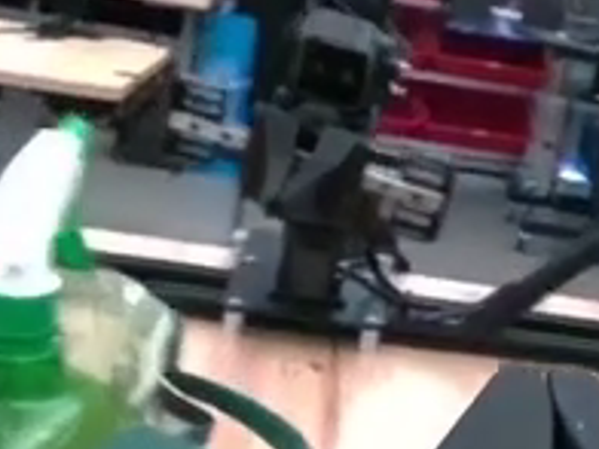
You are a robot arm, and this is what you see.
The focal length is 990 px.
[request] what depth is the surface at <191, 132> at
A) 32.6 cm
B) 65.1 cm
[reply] B
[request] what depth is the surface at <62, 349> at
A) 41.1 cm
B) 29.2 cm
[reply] A
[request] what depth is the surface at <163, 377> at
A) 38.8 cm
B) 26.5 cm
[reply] A
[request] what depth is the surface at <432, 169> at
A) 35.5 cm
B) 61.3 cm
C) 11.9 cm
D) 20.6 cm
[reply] B
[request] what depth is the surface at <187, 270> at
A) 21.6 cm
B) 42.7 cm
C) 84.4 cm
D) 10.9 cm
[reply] C
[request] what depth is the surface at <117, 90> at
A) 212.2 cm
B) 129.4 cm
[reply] A
